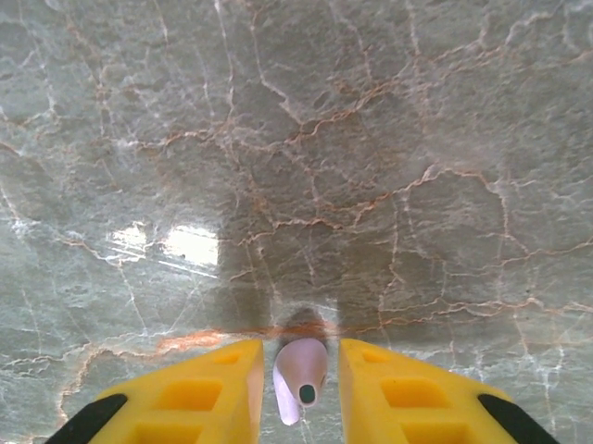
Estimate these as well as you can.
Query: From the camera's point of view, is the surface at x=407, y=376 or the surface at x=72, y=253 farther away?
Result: The surface at x=72, y=253.
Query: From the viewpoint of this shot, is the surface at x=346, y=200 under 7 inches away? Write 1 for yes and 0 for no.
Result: 1
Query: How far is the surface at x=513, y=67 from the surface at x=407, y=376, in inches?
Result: About 2.6 inches.
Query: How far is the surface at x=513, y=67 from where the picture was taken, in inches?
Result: About 2.8 inches.
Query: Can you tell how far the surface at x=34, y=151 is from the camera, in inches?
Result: About 3.4 inches.
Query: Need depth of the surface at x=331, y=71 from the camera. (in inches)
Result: About 3.0 inches.
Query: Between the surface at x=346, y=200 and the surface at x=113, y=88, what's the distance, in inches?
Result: About 2.3 inches.
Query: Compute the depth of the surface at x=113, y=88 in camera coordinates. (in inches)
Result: About 3.1 inches.
